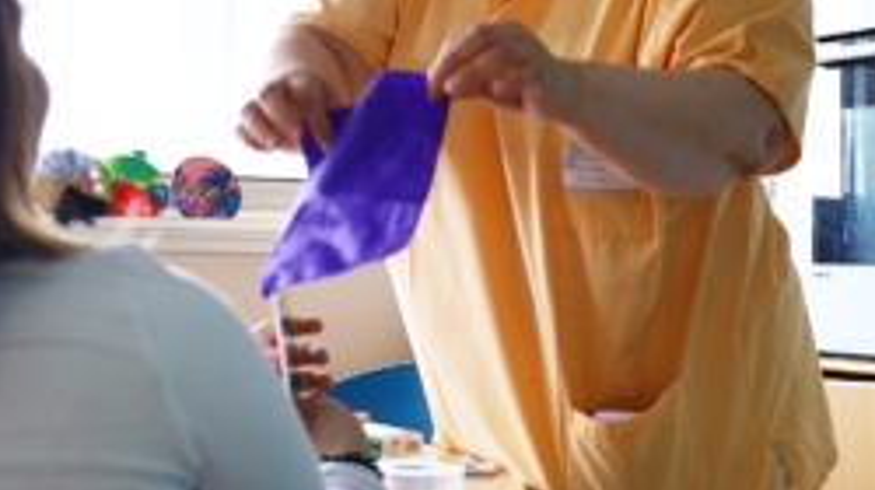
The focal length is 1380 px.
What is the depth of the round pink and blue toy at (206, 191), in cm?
321.9
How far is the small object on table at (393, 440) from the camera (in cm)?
174.3
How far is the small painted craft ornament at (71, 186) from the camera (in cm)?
291.8
